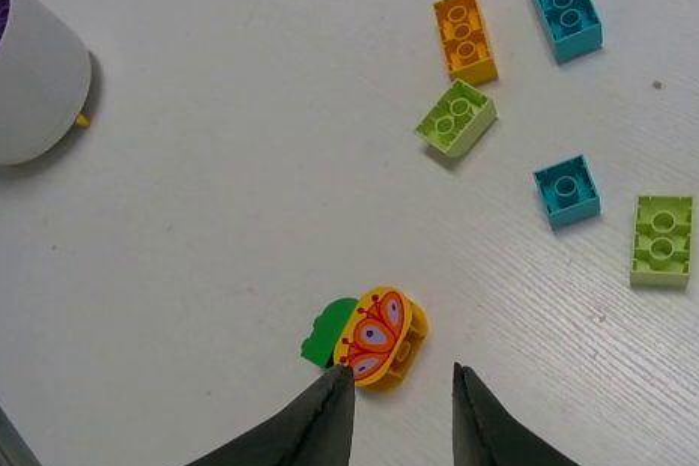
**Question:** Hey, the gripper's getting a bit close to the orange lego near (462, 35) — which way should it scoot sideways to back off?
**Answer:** left

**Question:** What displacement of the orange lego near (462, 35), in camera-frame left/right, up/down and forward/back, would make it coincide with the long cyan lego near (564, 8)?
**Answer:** 6.6 cm right, 0.5 cm up and 2.8 cm back

